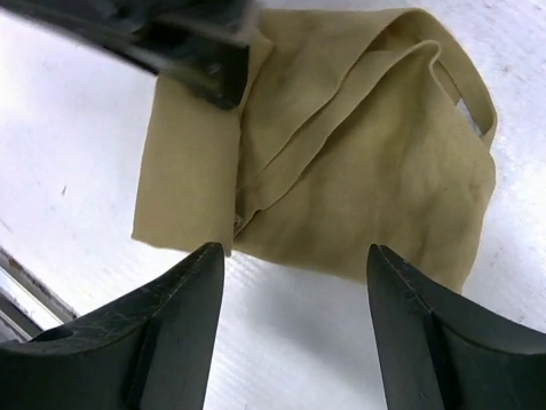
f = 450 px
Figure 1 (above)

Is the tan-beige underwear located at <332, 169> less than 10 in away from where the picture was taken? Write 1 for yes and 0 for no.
1
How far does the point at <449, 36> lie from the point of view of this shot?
~6.4 in
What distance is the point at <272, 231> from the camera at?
~7.1 in
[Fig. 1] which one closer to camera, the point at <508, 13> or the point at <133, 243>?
the point at <508, 13>
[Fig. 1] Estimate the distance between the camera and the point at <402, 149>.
~6.5 in
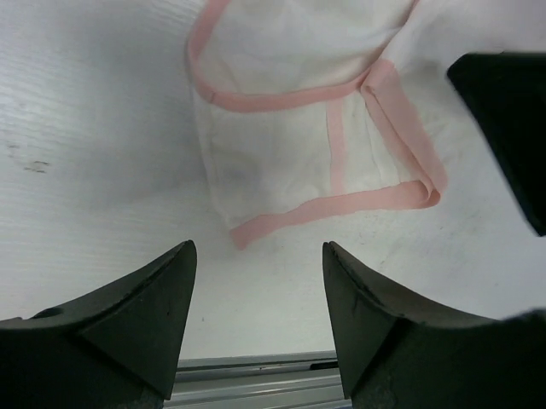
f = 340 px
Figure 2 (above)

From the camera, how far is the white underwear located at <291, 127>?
~7.4 in
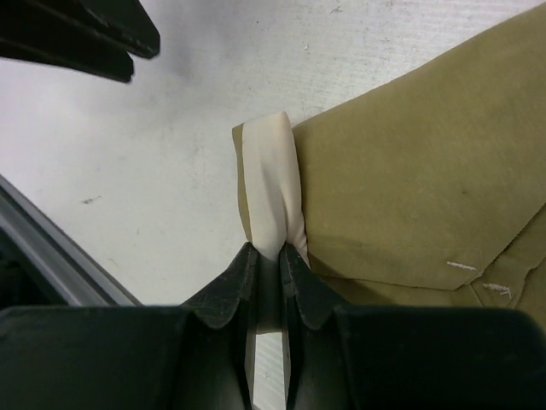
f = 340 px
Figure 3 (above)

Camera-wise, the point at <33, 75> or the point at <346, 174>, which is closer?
the point at <346, 174>
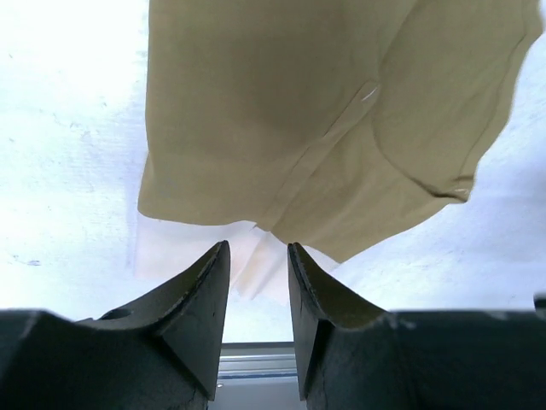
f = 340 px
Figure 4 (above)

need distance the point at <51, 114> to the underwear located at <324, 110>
~5.3 in
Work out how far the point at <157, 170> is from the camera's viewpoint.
~7.5 in
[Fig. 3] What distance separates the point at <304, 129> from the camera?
~5.8 in
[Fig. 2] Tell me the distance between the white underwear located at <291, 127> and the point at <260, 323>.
~6.2 in
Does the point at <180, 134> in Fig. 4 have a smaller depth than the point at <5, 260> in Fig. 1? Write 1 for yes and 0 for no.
1
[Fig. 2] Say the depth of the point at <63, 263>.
~7.1 in
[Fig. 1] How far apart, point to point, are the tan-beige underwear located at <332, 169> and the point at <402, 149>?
~1.1 in
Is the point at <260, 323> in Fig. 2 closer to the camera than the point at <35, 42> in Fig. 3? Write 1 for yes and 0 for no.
0
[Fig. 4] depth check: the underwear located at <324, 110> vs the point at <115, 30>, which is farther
the underwear located at <324, 110>
